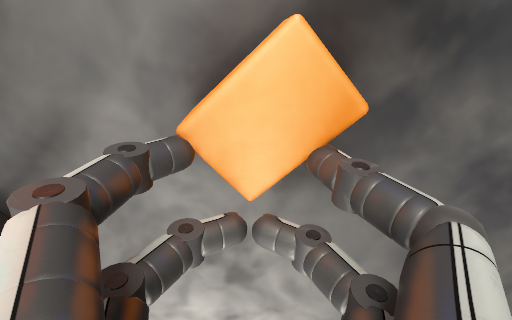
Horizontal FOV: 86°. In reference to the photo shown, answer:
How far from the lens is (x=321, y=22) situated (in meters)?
0.134

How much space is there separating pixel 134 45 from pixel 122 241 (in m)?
0.128

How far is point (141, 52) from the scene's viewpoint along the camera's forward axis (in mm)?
140

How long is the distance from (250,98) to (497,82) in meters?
0.134

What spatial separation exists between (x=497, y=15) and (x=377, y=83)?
0.061m

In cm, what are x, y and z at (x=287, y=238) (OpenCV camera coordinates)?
(1.4, 3.5, 12.3)

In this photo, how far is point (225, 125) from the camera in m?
0.118

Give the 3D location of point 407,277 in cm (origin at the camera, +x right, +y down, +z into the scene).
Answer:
(3.3, 2.6, 6.0)

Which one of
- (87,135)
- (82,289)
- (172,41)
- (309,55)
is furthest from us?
(87,135)

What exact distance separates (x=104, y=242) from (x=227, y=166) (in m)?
0.123

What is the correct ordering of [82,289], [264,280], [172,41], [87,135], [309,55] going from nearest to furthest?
[82,289]
[309,55]
[172,41]
[87,135]
[264,280]

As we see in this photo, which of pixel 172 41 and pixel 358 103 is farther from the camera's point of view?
pixel 172 41

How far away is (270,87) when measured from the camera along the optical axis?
0.111 meters

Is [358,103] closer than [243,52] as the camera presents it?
Yes

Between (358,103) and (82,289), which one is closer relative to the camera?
(82,289)

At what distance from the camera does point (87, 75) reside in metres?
0.144

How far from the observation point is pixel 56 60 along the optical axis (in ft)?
0.464

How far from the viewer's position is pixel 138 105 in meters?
0.151

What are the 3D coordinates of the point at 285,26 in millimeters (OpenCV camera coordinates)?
(11, -50, 103)

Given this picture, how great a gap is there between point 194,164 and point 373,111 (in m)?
0.106

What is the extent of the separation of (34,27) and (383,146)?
0.631 ft

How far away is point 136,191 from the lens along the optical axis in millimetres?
101

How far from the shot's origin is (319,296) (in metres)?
0.211
